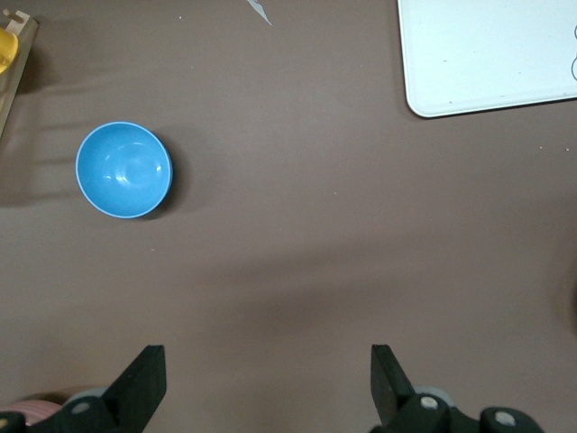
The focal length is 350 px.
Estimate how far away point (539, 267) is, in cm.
55.0
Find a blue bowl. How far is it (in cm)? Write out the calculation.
Pixel: (123, 162)
Opposite edges: (88, 135), (158, 204)
Size in the image = sqrt((158 - 88)**2 + (204 - 135)**2) = 98 px
Real size ~ 13.2 cm
Distance = focal length * real size / size in the image = 350 * 13.2 / 98 = 47.1 cm
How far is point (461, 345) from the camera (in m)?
0.57
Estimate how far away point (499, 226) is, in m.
0.54
